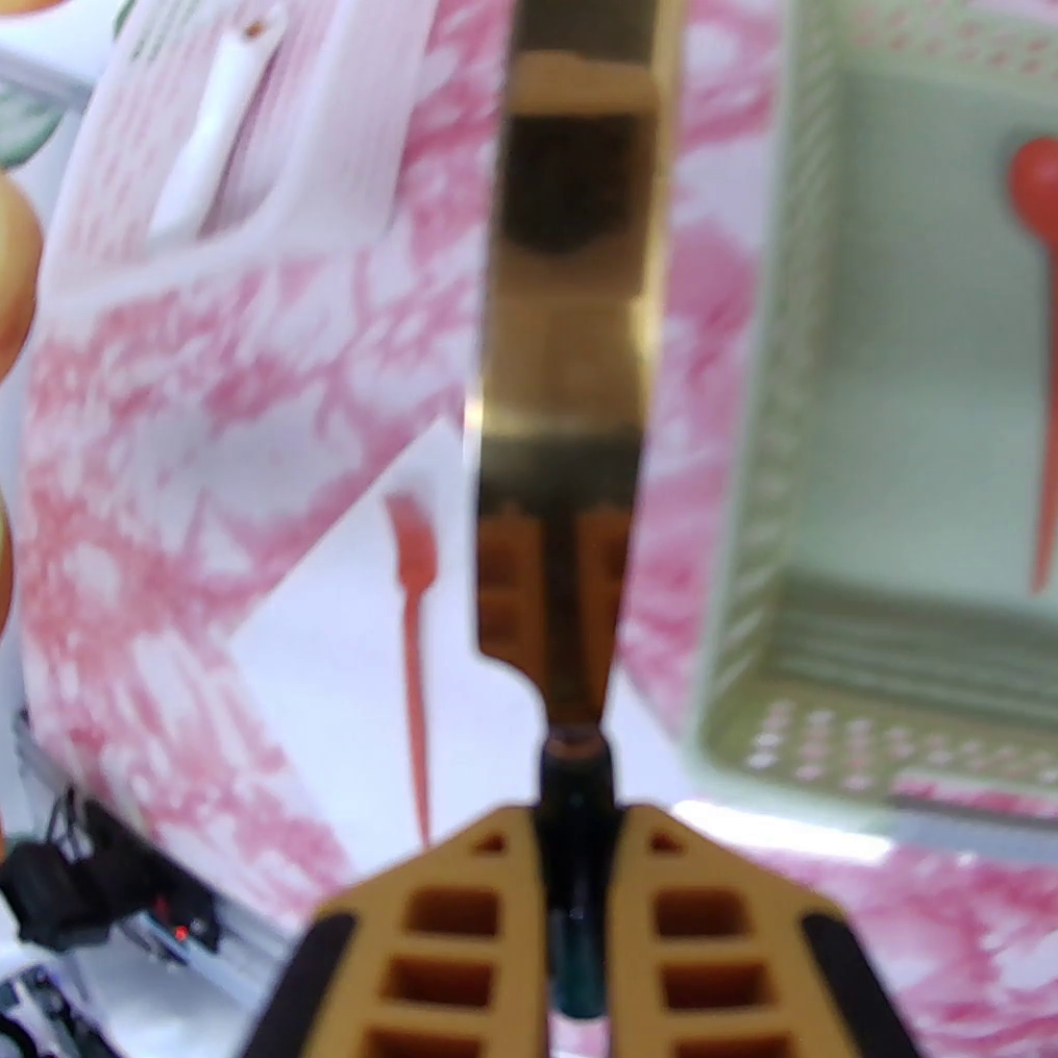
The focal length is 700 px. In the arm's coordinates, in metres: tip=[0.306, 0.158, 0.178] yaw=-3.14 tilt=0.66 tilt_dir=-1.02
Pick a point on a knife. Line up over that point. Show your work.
Knife: pixel (567, 417)
Going straight down, the gripper lands at: (753, 681)
Gap right in the picture ≈ 0.008 m, after correcting for the viewing angle (in raw pixels, the point is left of the landing spot)
Gap up in the picture ≈ 0.054 m
Picture right, in the arm's axes = (cos(yaw), sin(yaw)) = (cos(-3.14), sin(-3.14)) = (-1.000, -0.002)
Picture up, in the arm's axes = (-sin(yaw), cos(yaw)) = (0.002, -1.000)
Move = gap right * picture right + gap up * picture up = 0.008 * (-1.000, -0.002) + 0.054 * (0.002, -1.000) = (-0.008, -0.054) m
Goal = tip + move = (0.306, 0.158) + (-0.008, -0.054) = (0.298, 0.104) m
Distance to move = sqrt((-0.008)^2 + (-0.054)^2) = 0.055 m
Lined up before the move (within 0.02 m)? 0.055 >= 0.02, so no
